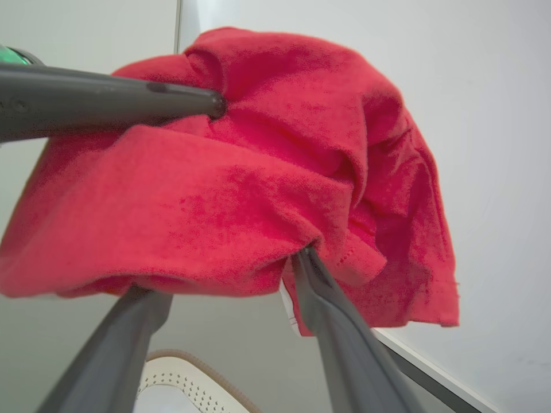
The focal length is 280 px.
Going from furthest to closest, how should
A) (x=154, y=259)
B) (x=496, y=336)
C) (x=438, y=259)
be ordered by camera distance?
(x=496, y=336) > (x=438, y=259) > (x=154, y=259)

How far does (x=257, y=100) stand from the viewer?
0.330ft

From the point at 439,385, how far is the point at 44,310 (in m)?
0.837

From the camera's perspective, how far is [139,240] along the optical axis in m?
0.066

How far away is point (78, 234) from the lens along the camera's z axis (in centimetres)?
6.5

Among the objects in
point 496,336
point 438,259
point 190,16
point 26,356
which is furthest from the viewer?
point 190,16

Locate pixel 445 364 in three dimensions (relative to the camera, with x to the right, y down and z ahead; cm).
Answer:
(34.4, 32.3, 60.2)

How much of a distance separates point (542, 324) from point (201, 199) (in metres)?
0.647

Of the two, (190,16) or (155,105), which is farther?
(190,16)

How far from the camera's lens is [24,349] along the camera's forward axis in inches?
17.28

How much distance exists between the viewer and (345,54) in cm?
9.0

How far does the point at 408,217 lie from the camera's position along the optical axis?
12.6cm

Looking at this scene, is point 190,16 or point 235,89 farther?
point 190,16

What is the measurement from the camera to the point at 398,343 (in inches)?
25.31

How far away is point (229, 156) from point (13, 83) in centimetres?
6.8

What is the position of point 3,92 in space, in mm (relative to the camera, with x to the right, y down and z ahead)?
(-81, -34, 70)

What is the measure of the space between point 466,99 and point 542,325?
15.34 inches

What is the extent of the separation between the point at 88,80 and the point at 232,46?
1.98 inches

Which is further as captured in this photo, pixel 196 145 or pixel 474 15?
pixel 474 15

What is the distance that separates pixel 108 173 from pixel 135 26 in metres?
0.672

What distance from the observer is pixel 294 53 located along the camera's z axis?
0.095 meters

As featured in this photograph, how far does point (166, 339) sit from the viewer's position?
0.551 meters

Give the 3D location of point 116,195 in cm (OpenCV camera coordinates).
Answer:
(-4.3, -0.3, 7.0)
